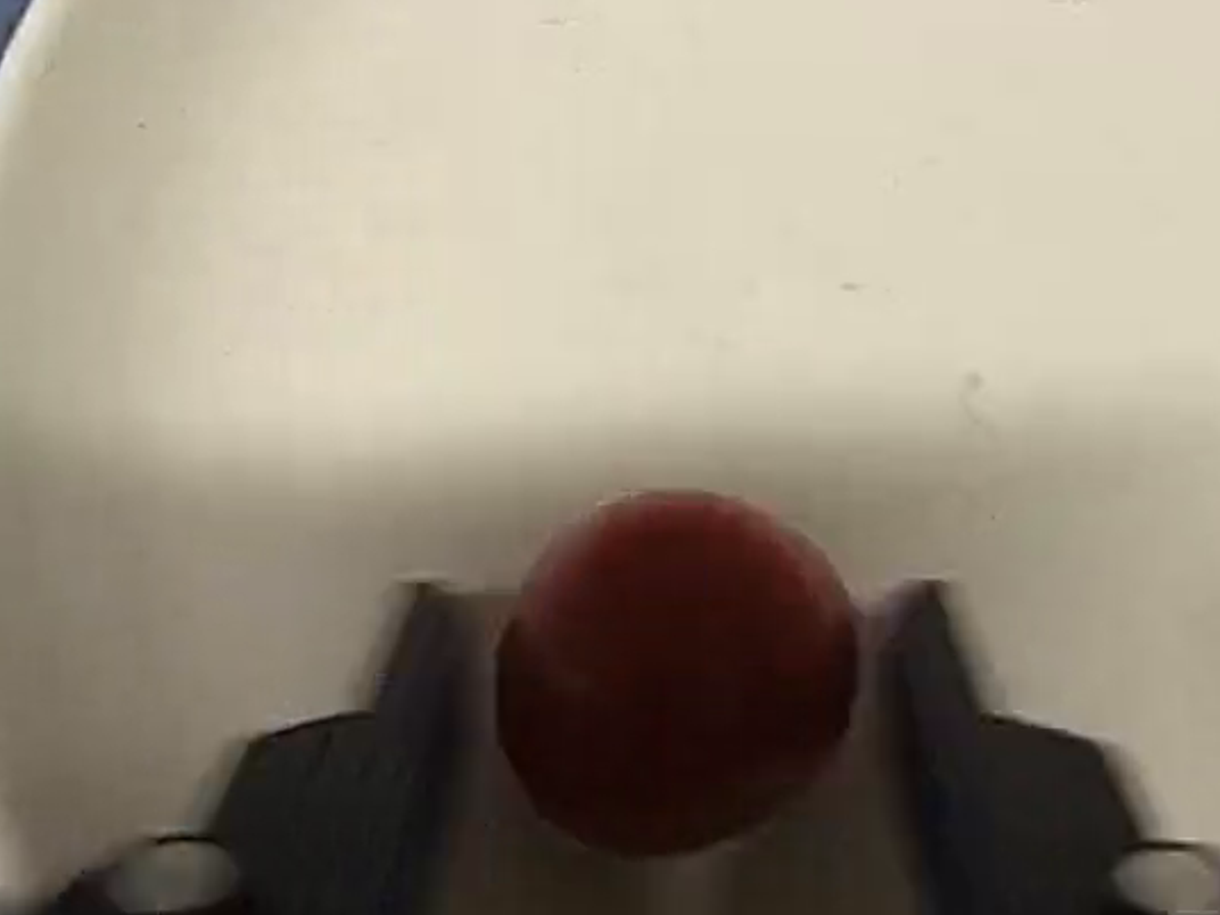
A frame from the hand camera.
Q: Suppose a robot must pull the round white plate at (1014, 53), not push it, so it ends up further off-centre in the image. Which side of the round white plate at (1014, 53) should the gripper hold, right or left?
A: Right.
Q: If arms enter from the left and right edges of the photo and the nearer arm always does the grasp, should the left arm take the round white plate at (1014, 53)?
A: No.
